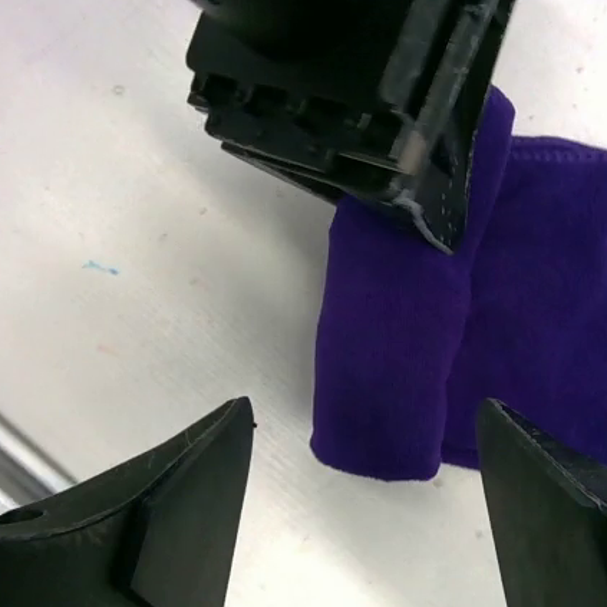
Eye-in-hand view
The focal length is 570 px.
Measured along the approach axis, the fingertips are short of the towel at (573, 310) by 8.8 centimetres.
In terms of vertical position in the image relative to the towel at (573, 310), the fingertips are further down.
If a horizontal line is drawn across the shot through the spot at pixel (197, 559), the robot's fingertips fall above it.
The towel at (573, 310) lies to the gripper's right.
